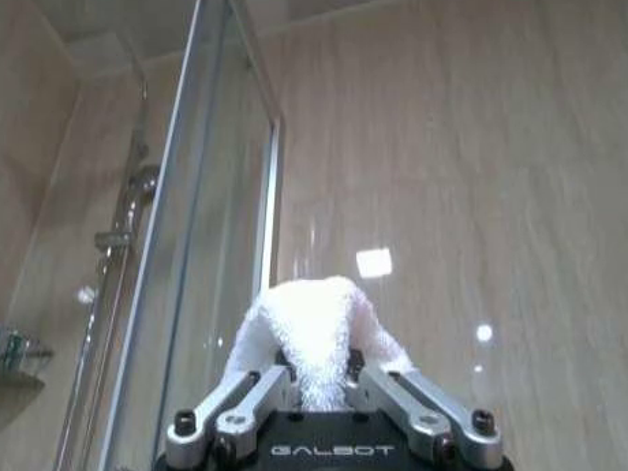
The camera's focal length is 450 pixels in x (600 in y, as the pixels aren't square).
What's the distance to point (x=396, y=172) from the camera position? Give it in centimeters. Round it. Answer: Along the camera's viewing axis, point (x=396, y=172) is 123 centimetres out.
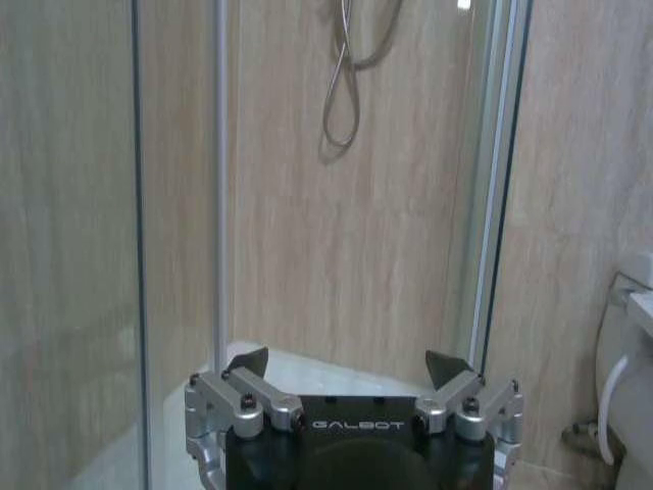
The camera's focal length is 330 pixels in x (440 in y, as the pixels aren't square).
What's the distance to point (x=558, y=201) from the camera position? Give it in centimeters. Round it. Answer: Along the camera's viewing axis, point (x=558, y=201) is 99 centimetres out.
